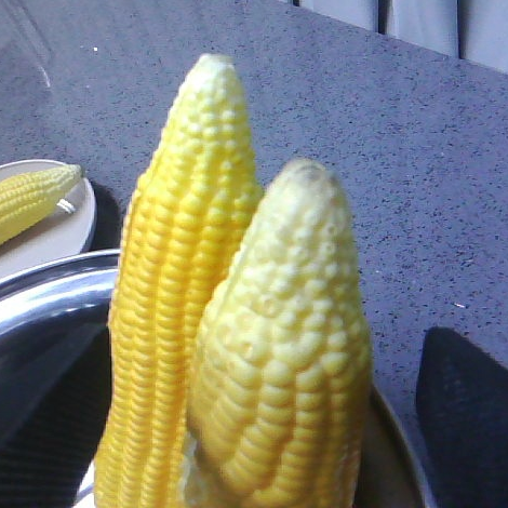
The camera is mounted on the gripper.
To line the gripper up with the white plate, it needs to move 15.7 cm to the left.
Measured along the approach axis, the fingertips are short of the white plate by 28.9 cm.
